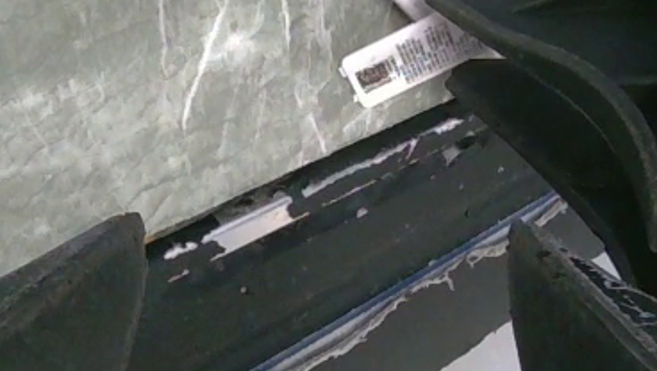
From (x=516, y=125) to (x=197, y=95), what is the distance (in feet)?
0.332

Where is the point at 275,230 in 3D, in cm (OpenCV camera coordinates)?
(-1.8, 1.5, 26.9)

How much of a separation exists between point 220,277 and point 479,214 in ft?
0.420

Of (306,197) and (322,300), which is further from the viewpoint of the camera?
(322,300)

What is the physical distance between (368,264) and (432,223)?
35 millimetres

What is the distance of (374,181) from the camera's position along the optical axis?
28.9cm

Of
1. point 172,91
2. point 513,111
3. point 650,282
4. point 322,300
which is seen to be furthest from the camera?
point 322,300

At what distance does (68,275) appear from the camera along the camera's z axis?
113 mm

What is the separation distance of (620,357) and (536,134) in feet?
0.530

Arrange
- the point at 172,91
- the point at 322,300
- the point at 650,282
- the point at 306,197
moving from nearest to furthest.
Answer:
the point at 650,282 → the point at 172,91 → the point at 306,197 → the point at 322,300

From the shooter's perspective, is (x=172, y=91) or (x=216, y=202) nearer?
(x=172, y=91)

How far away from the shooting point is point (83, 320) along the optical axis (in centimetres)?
11.8

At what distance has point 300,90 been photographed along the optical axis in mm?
256

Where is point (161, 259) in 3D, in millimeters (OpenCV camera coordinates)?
(-52, 23, 244)

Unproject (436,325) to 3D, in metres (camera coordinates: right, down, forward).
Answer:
(0.047, 0.060, 0.335)

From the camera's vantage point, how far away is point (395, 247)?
0.309m

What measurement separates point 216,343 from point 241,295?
0.018m

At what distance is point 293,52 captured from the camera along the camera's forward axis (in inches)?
9.80

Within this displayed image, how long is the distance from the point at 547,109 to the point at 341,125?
2.81 inches

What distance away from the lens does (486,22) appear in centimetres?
22.0

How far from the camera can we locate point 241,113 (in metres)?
0.245

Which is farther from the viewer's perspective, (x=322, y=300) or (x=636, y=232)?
(x=322, y=300)

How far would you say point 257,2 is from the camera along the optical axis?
235 mm
